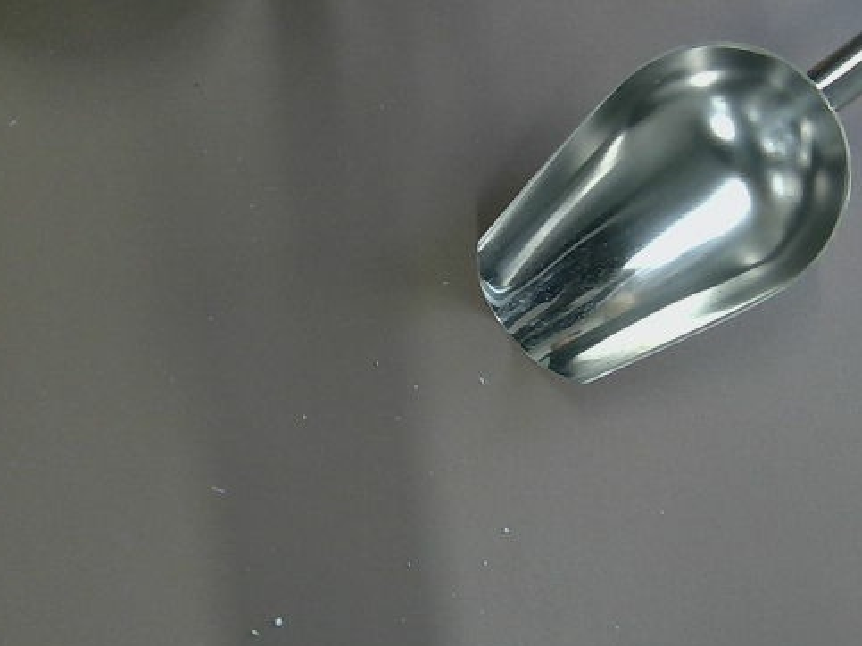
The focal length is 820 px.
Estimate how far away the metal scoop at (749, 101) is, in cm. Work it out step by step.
Real span ≈ 7.7 cm
Endpoints: (695, 47), (846, 198)
Apparent span = √((846 - 695)² + (198 - 47)²) = 214 px
Depth = focal length · real span / apparent span = 820 · 7.7 / 214 = 29.5 cm
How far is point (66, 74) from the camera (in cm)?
34.2
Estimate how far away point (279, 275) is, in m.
0.342
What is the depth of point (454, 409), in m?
0.342
